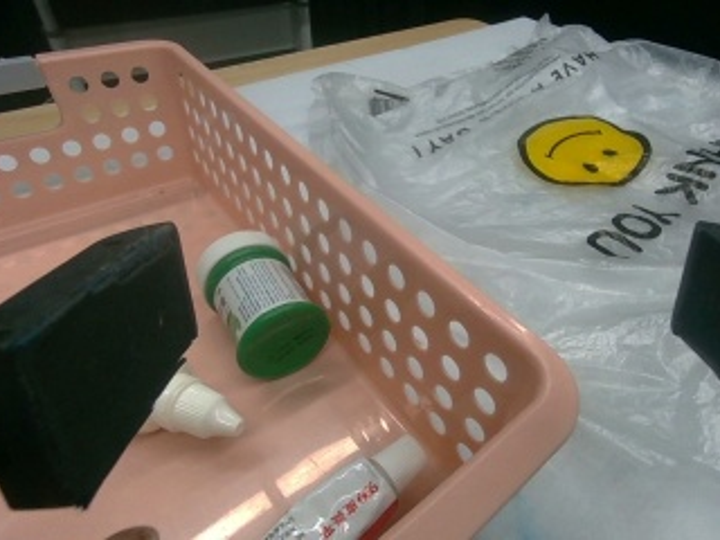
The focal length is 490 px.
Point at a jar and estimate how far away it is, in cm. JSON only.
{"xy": [262, 304], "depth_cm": 19.0}
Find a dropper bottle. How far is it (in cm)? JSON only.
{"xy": [196, 408], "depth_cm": 17.2}
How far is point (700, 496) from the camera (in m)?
0.183
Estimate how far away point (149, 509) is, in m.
0.168
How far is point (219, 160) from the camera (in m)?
0.263
